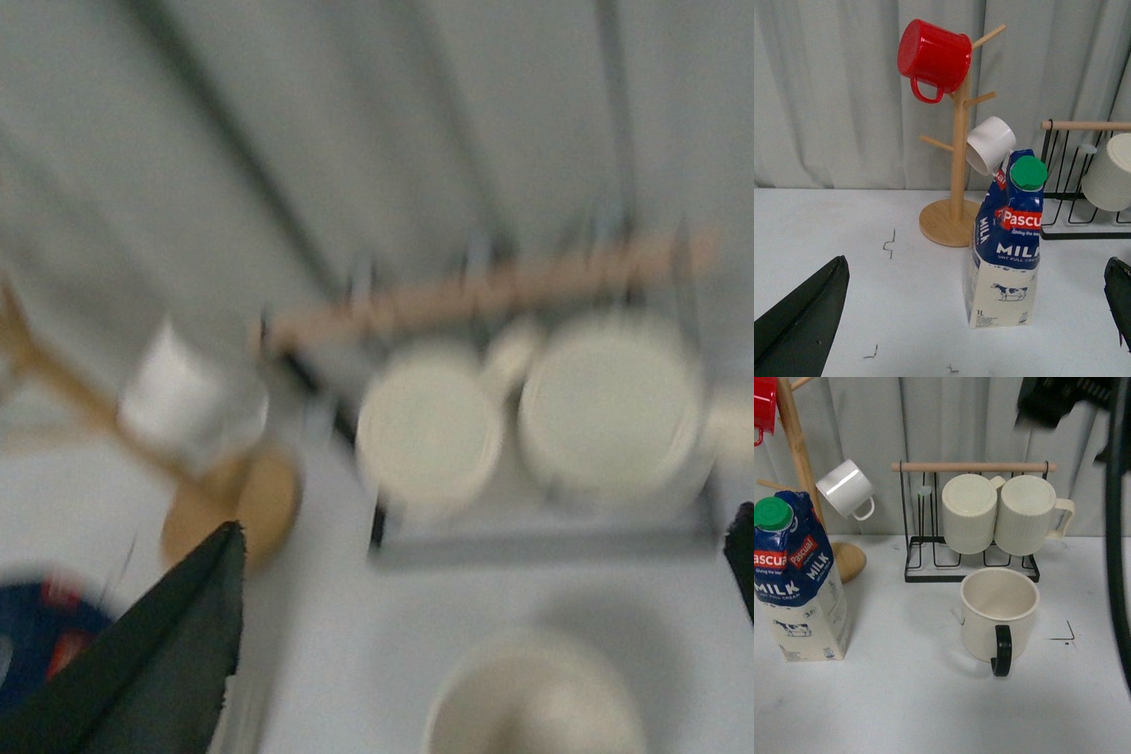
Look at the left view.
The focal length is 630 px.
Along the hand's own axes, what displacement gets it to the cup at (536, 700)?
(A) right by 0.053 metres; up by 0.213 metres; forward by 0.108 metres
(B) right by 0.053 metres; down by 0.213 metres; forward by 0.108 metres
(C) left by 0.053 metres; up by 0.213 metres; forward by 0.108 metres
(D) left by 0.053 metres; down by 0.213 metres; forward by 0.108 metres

B

